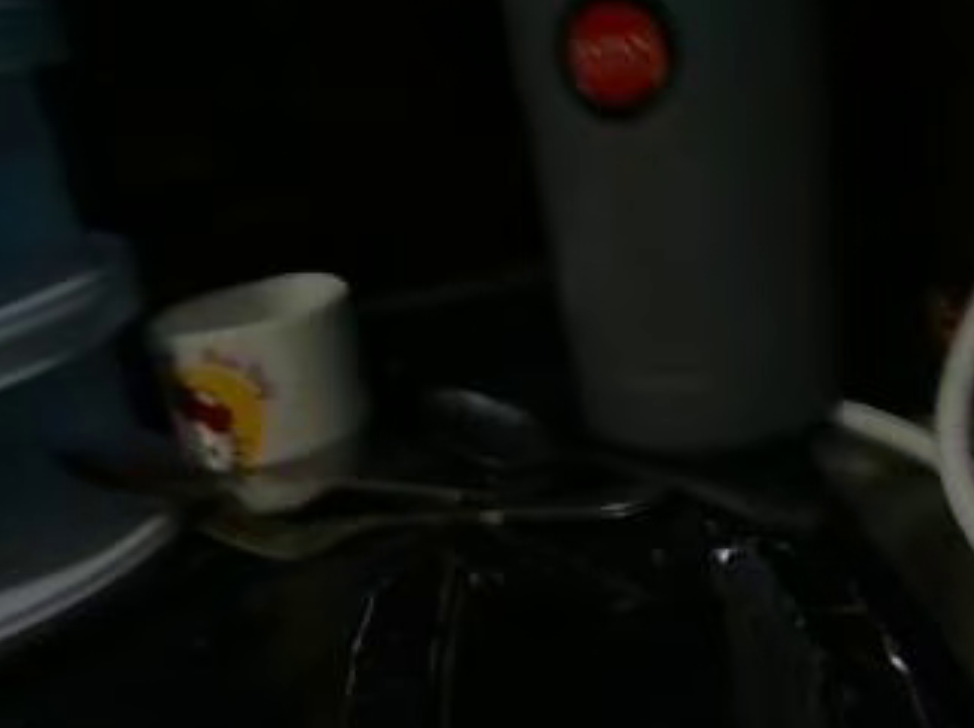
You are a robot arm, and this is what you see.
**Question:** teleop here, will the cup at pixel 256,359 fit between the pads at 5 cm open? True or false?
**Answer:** false

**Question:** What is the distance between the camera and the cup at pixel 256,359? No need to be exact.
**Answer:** 0.47 m

